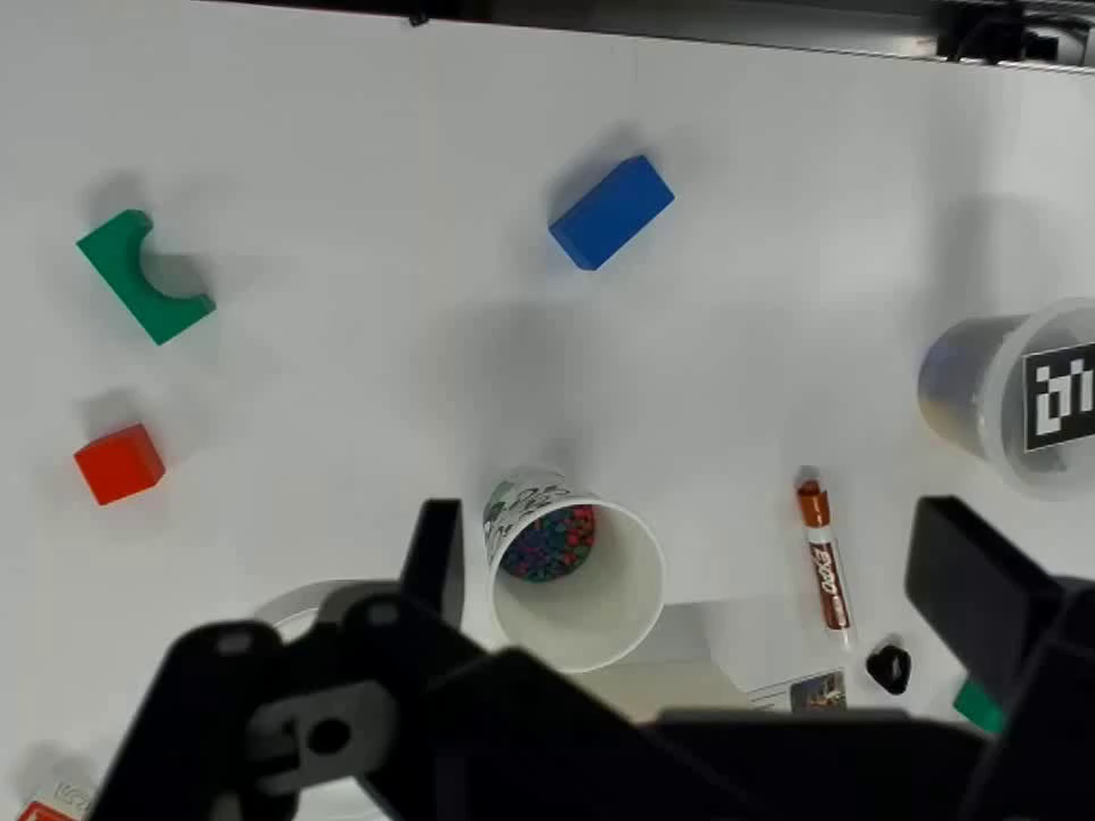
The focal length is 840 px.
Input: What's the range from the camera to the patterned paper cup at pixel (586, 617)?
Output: around 17.6 inches
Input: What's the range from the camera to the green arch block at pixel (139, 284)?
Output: around 16.5 inches
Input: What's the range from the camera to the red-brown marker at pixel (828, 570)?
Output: around 21.4 inches
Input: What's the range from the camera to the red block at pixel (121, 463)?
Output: around 17.0 inches
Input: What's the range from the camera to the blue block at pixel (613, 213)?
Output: around 17.4 inches
